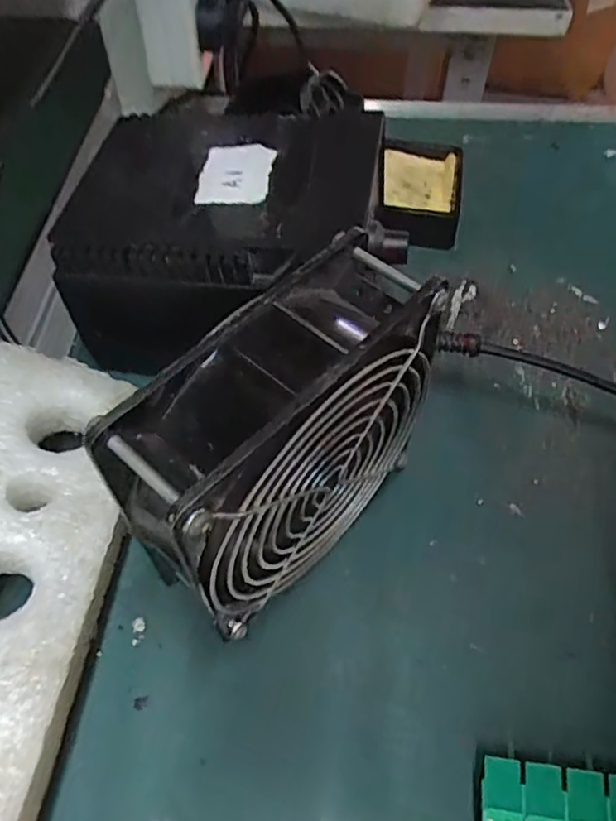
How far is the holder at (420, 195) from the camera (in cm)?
38.9
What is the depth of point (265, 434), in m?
0.21
